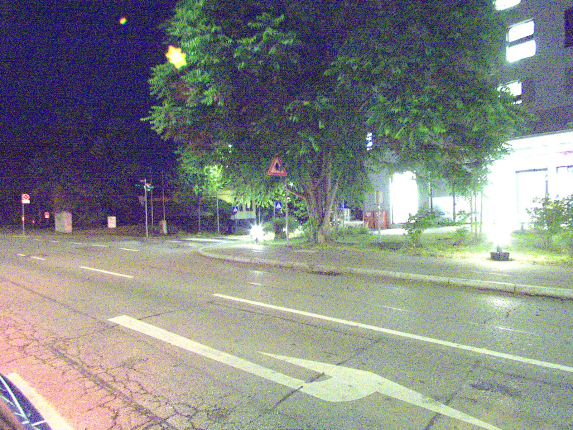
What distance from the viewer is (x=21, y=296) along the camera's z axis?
22.1ft

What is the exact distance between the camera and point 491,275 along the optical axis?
695cm

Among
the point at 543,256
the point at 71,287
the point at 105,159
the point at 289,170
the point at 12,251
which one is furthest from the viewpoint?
the point at 105,159

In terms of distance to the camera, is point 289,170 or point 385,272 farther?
point 289,170

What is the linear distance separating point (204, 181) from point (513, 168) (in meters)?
23.7

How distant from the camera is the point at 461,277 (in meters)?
6.89

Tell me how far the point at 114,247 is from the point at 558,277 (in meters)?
16.7

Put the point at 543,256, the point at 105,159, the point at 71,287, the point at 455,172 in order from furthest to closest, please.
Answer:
the point at 105,159
the point at 455,172
the point at 543,256
the point at 71,287

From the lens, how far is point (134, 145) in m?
33.6

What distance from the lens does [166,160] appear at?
103 ft

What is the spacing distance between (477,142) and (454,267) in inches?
207

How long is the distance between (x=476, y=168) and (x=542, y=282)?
22.3 ft

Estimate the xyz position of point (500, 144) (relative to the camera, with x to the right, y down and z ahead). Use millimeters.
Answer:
(6616, -2109, 10909)

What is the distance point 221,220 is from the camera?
40558 millimetres

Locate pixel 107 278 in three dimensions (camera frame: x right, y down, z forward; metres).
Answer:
(-4.14, 1.43, 8.39)

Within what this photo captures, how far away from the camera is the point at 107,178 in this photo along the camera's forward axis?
96.9 ft

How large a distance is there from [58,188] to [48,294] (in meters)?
25.4

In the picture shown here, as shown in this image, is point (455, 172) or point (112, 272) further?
point (455, 172)

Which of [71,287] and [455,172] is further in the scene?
[455,172]

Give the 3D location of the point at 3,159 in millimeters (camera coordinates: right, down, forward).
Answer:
(-35420, -6782, 45450)

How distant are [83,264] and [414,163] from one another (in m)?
11.4

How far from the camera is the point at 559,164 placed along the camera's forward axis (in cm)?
1698

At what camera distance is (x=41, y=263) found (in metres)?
11.2
